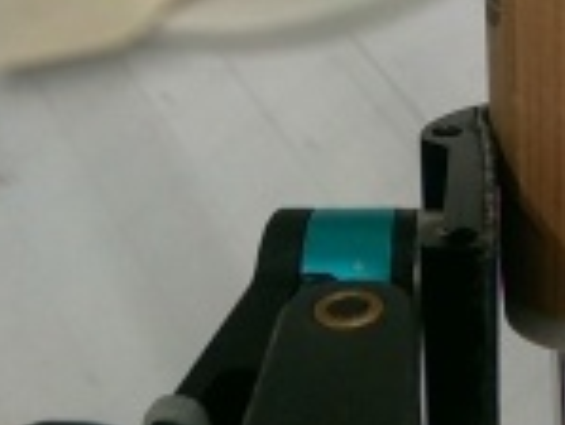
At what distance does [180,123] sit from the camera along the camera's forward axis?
0.234 metres

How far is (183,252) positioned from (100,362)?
0.032m

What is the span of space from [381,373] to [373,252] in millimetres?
23

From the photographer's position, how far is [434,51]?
21.1cm

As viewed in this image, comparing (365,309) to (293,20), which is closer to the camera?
(365,309)

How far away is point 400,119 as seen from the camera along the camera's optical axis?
20.9cm

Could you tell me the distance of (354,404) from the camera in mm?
60

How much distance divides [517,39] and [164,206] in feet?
0.498

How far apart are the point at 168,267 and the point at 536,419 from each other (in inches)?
3.89

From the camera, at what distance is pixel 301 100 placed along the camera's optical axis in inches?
8.72

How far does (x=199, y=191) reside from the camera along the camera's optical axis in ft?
0.737

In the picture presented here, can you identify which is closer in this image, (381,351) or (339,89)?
(381,351)

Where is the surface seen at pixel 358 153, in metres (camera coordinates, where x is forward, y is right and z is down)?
(0.210, 0.020, -0.015)

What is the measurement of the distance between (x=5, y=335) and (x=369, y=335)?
0.182m

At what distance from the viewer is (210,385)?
0.074 m

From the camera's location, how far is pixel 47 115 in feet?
0.827

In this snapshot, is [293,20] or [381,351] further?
[293,20]

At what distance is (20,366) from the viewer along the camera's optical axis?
0.748 feet

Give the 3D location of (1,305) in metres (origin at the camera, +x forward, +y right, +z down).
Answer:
(0.236, -0.069, 0.023)

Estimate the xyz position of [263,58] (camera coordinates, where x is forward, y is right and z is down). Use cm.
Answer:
(23.0, -0.4, -4.2)

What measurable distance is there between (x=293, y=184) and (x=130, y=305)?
50 millimetres
